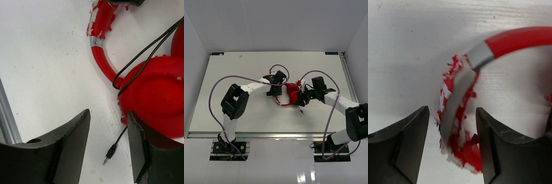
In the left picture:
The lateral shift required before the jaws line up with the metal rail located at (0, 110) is twenty centimetres to the left.
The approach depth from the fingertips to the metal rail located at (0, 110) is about seven centimetres.
